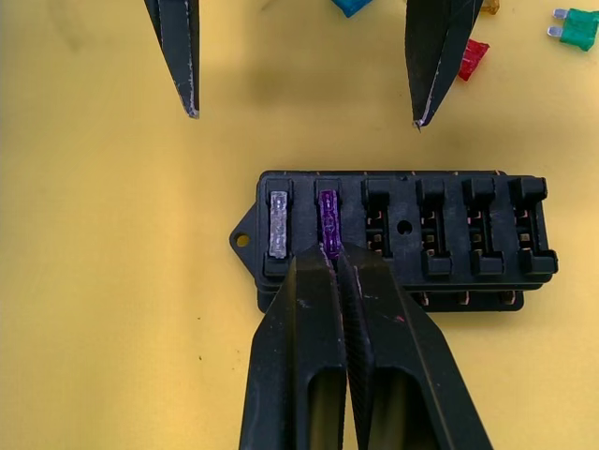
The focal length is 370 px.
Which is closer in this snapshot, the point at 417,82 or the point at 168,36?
the point at 168,36

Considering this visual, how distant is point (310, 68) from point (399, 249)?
8.8cm

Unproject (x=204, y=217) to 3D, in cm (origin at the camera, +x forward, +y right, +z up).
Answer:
(13.4, -3.5, 0.4)

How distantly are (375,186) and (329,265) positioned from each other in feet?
0.123

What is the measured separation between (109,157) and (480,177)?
13.1 centimetres

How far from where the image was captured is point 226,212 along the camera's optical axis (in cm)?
13.6

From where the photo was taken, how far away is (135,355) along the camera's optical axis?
0.123m

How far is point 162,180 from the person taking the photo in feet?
0.449

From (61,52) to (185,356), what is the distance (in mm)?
132

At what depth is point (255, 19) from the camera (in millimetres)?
157

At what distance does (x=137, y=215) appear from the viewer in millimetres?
134

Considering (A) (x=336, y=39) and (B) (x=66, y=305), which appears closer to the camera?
(B) (x=66, y=305)

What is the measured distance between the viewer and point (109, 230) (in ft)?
0.433

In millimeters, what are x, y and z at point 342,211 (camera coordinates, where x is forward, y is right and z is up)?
(113, 13, 5)

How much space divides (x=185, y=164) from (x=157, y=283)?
1.78 inches

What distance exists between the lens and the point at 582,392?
12.9 centimetres

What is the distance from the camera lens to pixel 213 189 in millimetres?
137

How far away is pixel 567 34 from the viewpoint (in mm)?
159

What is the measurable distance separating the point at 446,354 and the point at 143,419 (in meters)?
0.103

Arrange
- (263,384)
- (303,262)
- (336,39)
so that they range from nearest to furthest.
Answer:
(263,384) < (303,262) < (336,39)

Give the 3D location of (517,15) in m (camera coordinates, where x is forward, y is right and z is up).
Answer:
(0.165, 0.098, 0.098)

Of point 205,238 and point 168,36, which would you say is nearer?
point 168,36

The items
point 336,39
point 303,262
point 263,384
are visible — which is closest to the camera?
point 263,384
